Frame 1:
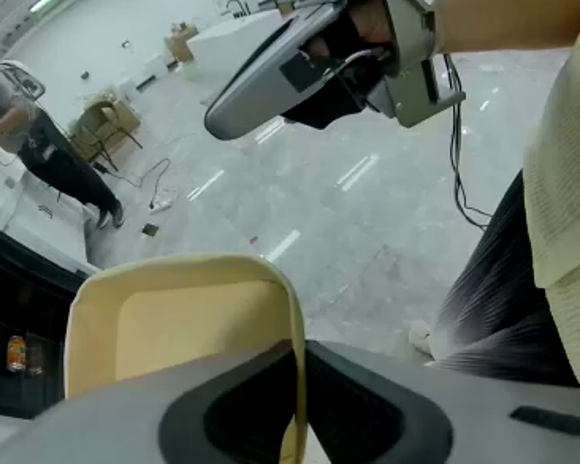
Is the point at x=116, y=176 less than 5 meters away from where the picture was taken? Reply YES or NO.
YES
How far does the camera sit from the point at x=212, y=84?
about 2.68 meters
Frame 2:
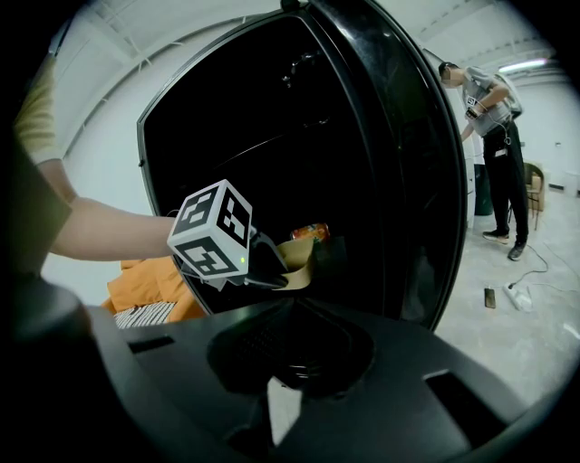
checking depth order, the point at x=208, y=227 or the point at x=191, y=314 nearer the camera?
the point at x=208, y=227
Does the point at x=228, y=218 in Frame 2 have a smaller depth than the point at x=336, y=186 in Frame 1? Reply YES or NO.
YES
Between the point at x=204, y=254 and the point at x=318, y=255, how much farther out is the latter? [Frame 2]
about 0.30 meters
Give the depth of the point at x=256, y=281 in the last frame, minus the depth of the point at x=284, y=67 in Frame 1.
0.07 meters
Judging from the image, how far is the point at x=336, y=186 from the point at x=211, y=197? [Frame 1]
about 0.79 meters
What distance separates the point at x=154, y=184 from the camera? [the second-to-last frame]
about 1.81 meters
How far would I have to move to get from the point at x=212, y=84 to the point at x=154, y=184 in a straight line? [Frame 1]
about 1.72 meters
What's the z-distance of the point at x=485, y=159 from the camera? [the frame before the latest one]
about 1.04 meters
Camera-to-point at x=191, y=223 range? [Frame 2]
about 0.11 meters
